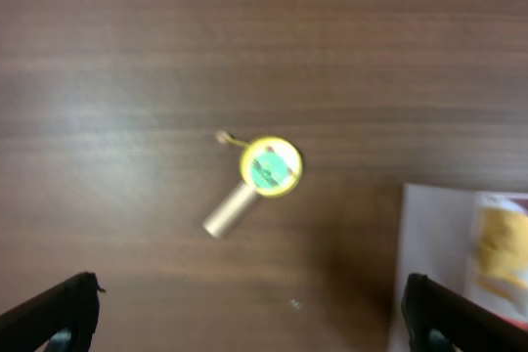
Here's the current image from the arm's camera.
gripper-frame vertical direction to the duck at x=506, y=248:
down
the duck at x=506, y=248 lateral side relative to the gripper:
right
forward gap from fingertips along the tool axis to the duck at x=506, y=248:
8.1 cm
